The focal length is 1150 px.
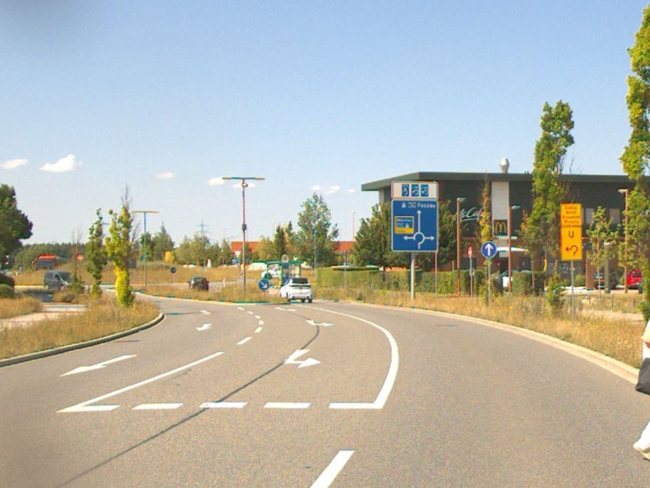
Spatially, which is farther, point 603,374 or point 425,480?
point 603,374

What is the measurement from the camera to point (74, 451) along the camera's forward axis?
10.3 m

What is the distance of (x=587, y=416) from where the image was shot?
40.6ft

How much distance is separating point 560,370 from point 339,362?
3.84 m

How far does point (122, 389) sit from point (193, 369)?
347 centimetres

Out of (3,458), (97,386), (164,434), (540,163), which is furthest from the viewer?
(540,163)

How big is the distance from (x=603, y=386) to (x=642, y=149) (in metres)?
8.26

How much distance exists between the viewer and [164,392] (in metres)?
15.4

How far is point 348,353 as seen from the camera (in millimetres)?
22525

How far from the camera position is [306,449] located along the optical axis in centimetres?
1005

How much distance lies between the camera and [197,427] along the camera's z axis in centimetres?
1152

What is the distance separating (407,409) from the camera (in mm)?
13116

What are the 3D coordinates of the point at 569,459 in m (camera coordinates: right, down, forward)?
(2.05, 1.73, 9.48)

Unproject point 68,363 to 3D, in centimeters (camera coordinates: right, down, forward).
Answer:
(-482, 216, 2233)

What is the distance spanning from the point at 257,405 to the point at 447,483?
5.29 metres

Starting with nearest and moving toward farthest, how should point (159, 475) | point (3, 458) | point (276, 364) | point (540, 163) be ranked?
point (159, 475) → point (3, 458) → point (276, 364) → point (540, 163)

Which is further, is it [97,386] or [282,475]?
[97,386]

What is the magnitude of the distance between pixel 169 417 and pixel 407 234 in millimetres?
48394

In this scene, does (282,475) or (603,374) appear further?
(603,374)

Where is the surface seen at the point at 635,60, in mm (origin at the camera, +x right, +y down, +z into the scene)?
(6290, -3567, 22943)

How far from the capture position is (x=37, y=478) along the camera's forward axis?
29.1ft

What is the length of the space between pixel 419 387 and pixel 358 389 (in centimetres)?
94

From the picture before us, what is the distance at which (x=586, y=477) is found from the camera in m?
8.71
